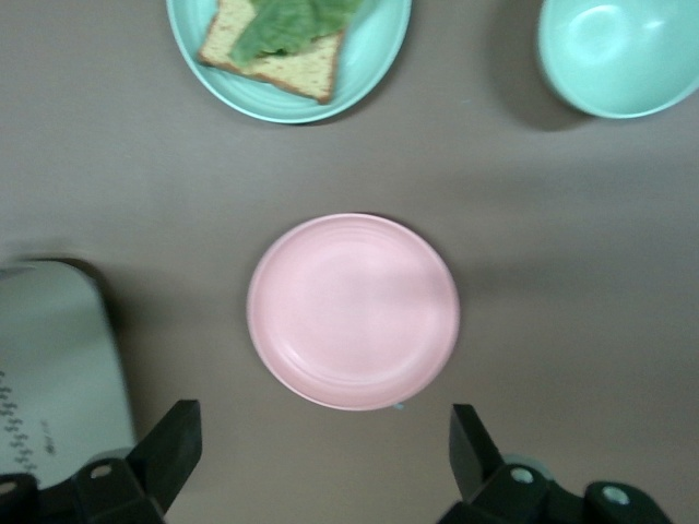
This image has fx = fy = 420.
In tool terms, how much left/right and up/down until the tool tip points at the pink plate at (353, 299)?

Right 0.010 m, then up 0.007 m.

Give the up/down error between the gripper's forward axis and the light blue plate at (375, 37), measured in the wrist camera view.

Up 0.239 m.

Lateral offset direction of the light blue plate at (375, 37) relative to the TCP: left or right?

Right.

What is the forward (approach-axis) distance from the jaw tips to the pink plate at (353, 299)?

0.260 m.

